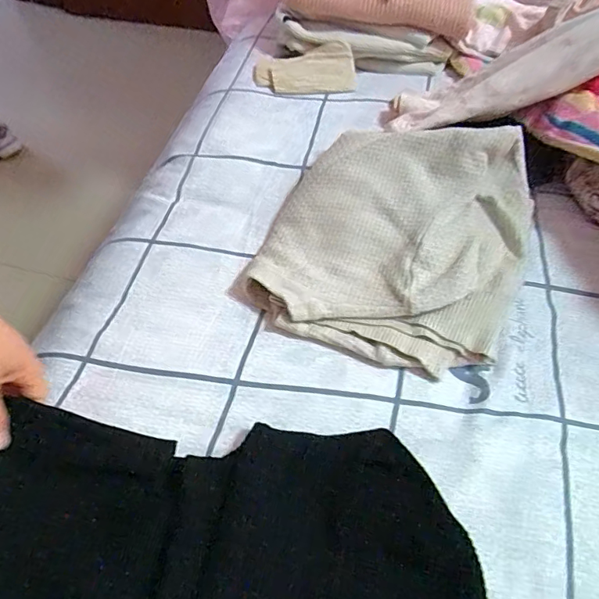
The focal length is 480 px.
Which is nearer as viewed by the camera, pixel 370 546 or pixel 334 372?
pixel 370 546

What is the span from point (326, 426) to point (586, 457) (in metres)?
0.221

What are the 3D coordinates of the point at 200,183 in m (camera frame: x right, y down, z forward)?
(-0.124, -0.146, 0.604)

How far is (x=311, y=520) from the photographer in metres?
0.372

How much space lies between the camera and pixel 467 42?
2.354ft

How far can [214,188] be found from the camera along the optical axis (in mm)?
600

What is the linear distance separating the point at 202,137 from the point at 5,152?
41.04 inches

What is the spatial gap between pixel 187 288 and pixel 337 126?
332mm

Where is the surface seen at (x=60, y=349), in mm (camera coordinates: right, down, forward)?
(-231, 49, 464)

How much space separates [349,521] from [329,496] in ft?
0.074

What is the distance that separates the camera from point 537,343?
1.549ft

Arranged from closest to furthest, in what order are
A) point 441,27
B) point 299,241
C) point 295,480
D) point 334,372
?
point 295,480 → point 334,372 → point 299,241 → point 441,27

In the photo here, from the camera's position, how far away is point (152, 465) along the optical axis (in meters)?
0.381

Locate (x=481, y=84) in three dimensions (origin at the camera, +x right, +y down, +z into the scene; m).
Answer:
(0.225, -0.265, 0.594)

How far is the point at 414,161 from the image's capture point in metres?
0.520

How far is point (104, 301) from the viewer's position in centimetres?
49.5

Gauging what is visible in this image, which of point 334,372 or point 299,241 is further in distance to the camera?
point 299,241

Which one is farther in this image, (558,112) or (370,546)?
(558,112)

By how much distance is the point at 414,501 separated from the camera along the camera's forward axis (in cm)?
36.3

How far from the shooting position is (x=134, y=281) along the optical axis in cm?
50.8

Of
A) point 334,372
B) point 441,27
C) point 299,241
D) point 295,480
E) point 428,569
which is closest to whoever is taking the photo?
point 428,569

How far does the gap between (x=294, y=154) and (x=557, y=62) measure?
32.8cm

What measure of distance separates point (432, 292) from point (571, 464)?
0.185m
